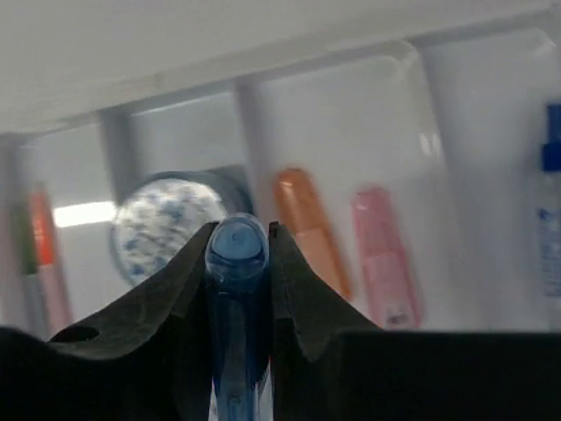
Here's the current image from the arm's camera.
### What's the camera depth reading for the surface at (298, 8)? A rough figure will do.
32 cm

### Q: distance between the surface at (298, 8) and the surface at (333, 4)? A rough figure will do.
2 cm

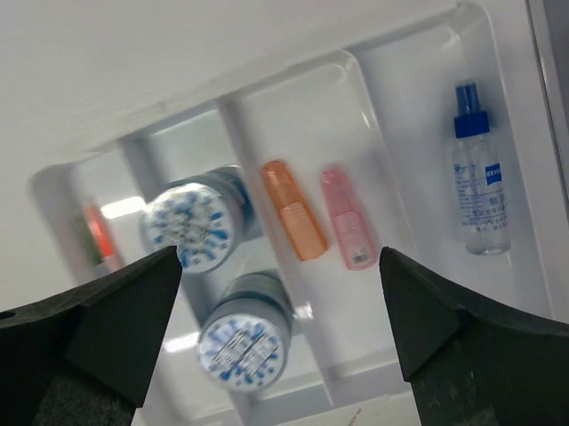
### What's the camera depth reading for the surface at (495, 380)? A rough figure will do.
6 cm

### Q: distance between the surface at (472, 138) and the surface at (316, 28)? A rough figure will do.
14 cm

